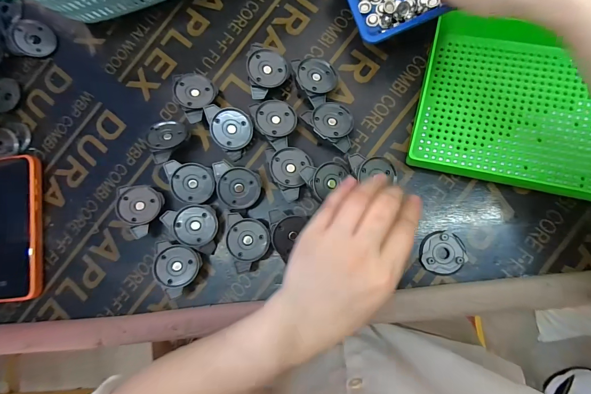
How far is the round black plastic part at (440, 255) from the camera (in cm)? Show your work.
Endpoints: (418, 256), (467, 256)
Actual span ≈ 4.8 cm
Span in the image = 467 − 418 = 49 px
Focal length ≈ 300 px
Depth = focal length × actual span ÷ span in the image = 300 × 4.8 ÷ 49 = 29.4 cm
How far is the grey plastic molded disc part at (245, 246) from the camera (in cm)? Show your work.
Endpoints: (238, 213), (238, 272)
Actual span ≈ 6.1 cm
Span in the image = 272 − 213 = 59 px
Depth = focal length × actual span ÷ span in the image = 300 × 6.1 ÷ 59 = 31.0 cm
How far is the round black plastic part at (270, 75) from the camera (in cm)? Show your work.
Endpoints: (258, 44), (258, 100)
Actual span ≈ 6.1 cm
Span in the image = 100 − 44 = 56 px
Depth = focal length × actual span ÷ span in the image = 300 × 6.1 ÷ 56 = 32.7 cm
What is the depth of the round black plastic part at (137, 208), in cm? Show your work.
Endpoints: (138, 185), (138, 239)
Actual span ≈ 5.9 cm
Span in the image = 239 − 185 = 54 px
Depth = focal length × actual span ÷ span in the image = 300 × 5.9 ÷ 54 = 32.8 cm
